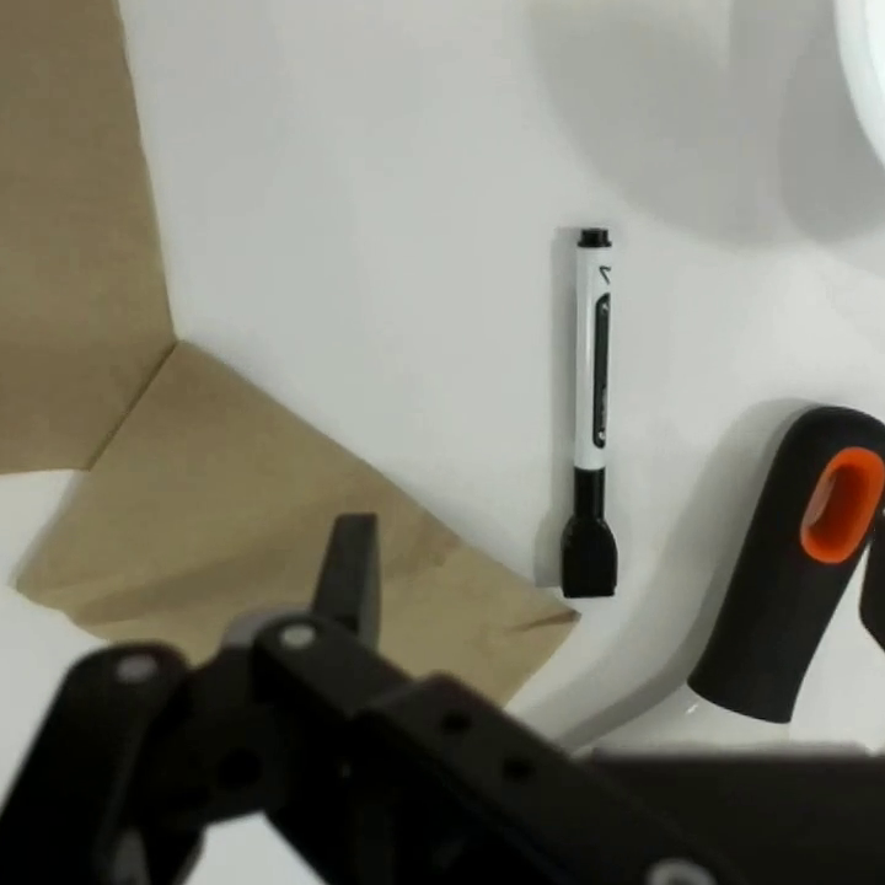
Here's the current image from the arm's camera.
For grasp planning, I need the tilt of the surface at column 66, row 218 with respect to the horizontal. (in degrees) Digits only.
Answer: 5
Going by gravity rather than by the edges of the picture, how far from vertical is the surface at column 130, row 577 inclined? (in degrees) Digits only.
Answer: 90
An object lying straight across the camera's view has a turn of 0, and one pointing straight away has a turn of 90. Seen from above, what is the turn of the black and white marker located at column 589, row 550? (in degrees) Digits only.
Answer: 88
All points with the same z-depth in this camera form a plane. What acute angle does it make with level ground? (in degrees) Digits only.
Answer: 18
